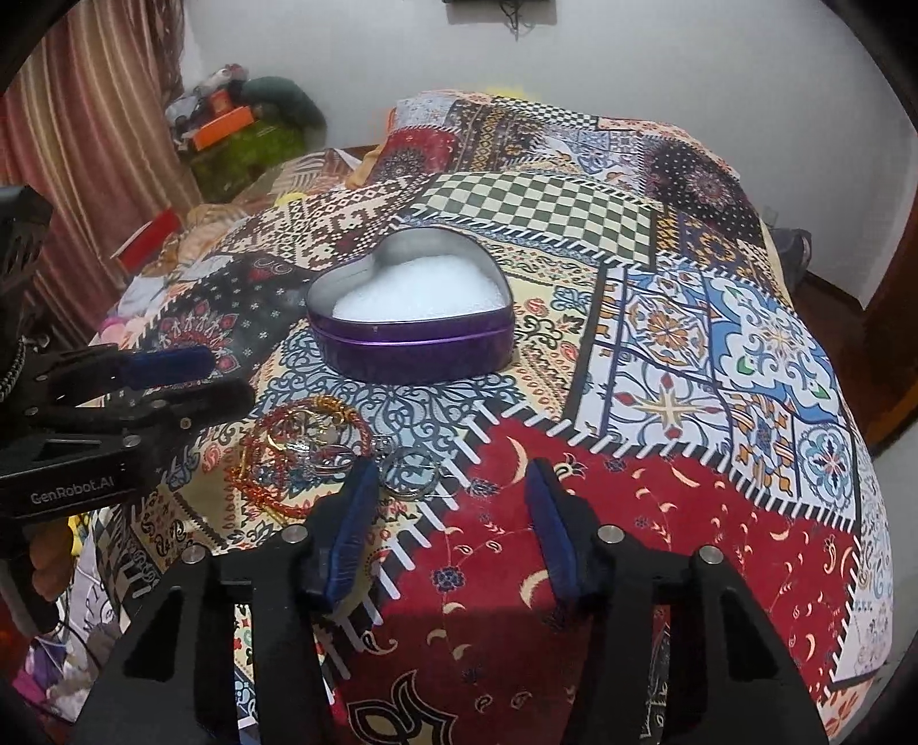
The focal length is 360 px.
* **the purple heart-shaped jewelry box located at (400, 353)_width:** 93 mm
